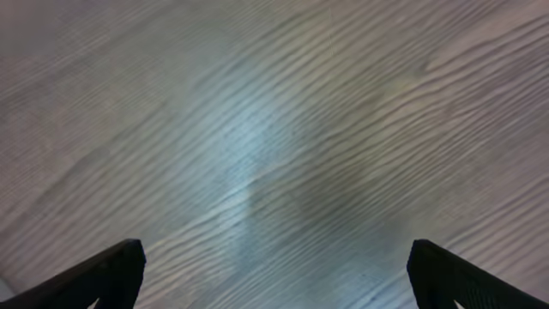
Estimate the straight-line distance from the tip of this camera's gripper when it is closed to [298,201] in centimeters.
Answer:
19.9

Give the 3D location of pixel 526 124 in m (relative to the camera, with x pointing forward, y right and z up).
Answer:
(0.287, 0.265, 0.030)

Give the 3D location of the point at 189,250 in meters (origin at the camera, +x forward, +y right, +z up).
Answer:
(0.292, -0.087, -0.102)

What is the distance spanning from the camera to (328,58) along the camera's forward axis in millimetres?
292

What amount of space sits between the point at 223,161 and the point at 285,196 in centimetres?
7.4

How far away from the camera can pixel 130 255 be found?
0.291 ft

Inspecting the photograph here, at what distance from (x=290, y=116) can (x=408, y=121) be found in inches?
4.87

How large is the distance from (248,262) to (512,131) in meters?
0.31

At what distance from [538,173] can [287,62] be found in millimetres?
285

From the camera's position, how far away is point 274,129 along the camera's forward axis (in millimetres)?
292

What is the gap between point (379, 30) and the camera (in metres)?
0.29

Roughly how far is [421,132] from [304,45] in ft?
0.50

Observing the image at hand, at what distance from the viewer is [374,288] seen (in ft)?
0.94

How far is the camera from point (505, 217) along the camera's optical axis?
0.29m

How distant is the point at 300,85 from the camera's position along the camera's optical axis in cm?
29.2

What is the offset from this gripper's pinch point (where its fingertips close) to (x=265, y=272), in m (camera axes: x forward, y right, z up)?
(0.195, -0.007, -0.090)

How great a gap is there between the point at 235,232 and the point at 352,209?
0.407 ft

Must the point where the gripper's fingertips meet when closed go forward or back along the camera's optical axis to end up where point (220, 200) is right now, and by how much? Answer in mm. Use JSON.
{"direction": "forward", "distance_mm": 198}

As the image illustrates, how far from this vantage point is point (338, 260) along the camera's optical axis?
28.9 centimetres

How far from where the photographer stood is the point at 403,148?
0.29 metres

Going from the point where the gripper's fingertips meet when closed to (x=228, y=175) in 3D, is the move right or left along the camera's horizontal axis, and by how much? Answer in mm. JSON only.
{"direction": "left", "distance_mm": 45}

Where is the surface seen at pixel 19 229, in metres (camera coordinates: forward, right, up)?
(0.298, -0.273, -0.082)
